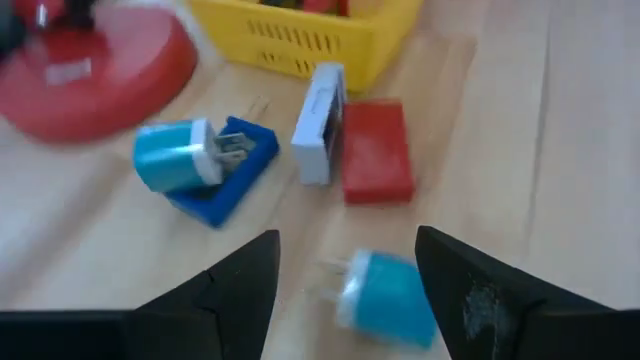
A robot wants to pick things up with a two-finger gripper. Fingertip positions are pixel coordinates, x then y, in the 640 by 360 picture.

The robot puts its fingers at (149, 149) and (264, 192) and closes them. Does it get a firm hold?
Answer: Yes

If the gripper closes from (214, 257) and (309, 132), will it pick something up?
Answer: No

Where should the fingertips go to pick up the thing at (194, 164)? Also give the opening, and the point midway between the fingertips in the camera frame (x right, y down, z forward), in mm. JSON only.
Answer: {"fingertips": [[151, 210], [251, 113]], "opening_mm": 81, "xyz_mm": [-67, -14, 186]}

